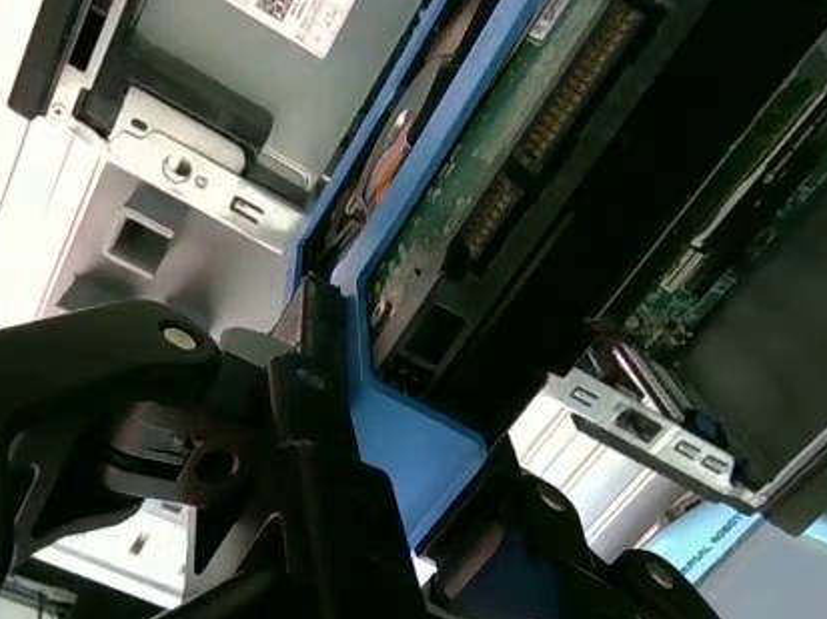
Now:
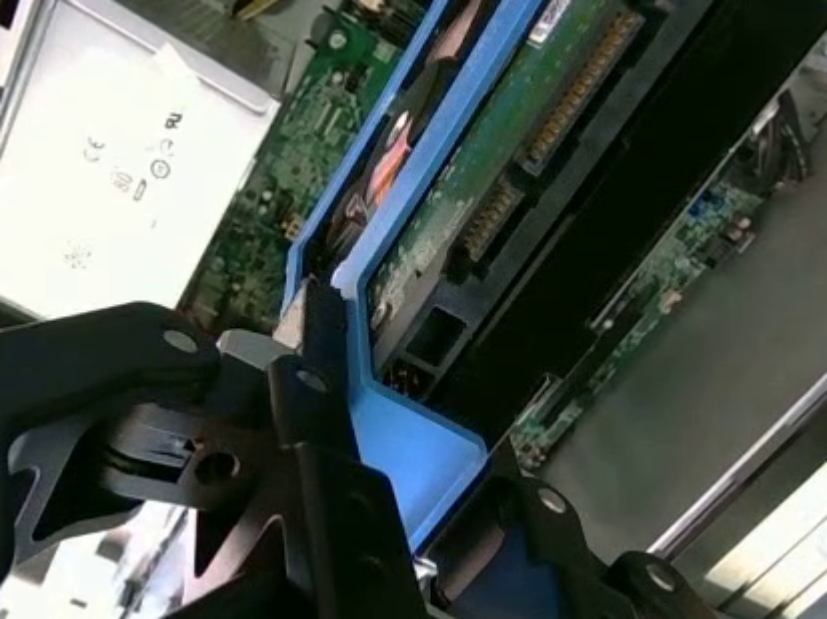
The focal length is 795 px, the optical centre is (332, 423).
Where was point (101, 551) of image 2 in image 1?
hidden
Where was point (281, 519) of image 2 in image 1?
on the gripper
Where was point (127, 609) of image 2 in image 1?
hidden
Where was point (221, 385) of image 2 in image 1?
on the gripper
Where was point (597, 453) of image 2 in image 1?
[764, 318]
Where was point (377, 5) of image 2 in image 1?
out of view
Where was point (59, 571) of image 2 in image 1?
hidden
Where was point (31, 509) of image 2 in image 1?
on the gripper
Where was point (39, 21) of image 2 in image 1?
out of view
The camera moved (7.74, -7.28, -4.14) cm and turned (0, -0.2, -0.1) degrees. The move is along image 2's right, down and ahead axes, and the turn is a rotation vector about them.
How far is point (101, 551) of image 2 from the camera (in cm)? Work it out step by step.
Same point in image 1: hidden, so can't triangulate
Depth ~ 55.2 cm
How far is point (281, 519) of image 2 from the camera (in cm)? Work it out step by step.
Same point in image 1: it moves with the camera, so can't triangulate
Depth ~ 9.0 cm
